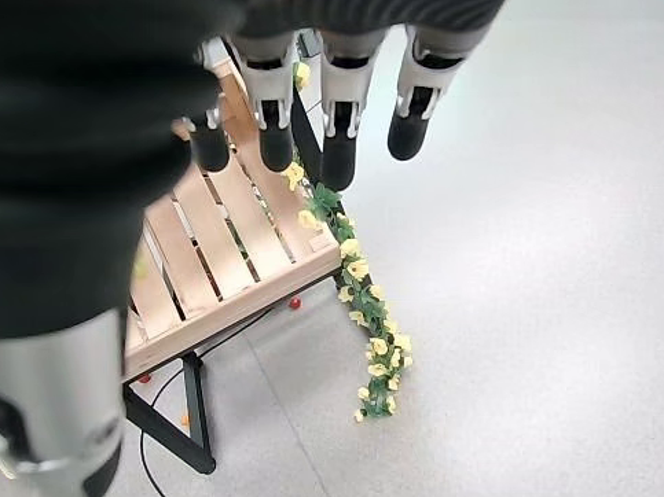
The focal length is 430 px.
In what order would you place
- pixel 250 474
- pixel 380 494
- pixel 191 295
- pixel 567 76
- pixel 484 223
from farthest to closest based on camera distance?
pixel 567 76 > pixel 484 223 > pixel 250 474 > pixel 380 494 > pixel 191 295

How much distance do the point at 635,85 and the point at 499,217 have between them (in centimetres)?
61.1

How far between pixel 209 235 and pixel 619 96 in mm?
1251

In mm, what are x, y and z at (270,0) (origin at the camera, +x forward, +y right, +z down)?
(73, -10, -41)

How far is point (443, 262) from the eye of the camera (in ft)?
3.709

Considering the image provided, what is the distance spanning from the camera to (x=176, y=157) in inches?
2.37

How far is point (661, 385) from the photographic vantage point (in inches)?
32.22

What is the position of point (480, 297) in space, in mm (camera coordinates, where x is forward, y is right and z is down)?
(1031, 333, 112)

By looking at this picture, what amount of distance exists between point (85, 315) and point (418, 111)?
0.433ft

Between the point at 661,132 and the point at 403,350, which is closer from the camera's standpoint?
the point at 403,350

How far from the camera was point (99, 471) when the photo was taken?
0.231ft

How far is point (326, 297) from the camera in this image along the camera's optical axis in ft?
3.804

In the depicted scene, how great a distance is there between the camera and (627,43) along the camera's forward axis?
4.968 ft

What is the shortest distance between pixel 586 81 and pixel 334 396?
4.049 feet

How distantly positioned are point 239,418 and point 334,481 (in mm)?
269

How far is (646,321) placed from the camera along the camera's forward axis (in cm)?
89.5

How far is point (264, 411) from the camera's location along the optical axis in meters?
0.985

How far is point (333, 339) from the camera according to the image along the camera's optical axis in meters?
1.065

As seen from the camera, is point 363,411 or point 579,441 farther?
point 363,411

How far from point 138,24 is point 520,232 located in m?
1.175

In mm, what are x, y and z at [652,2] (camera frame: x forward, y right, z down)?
(1628, 1082, -839)

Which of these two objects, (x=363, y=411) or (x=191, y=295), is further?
(x=363, y=411)

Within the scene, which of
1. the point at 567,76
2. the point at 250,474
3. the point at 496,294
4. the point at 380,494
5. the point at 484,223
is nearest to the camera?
the point at 380,494
